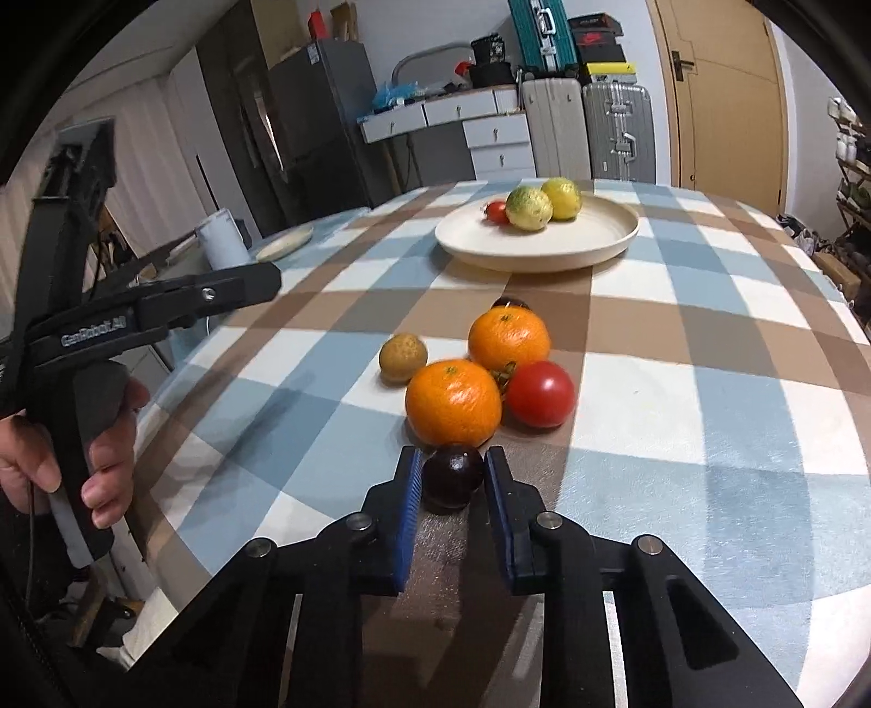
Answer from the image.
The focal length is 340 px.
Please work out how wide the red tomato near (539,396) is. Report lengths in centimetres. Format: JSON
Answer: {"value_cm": 2.9}
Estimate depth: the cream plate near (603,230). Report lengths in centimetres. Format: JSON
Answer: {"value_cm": 28.7}
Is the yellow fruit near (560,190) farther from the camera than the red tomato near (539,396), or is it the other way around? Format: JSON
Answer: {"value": "yellow fruit"}
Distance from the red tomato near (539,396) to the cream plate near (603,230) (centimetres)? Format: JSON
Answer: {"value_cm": 24.7}
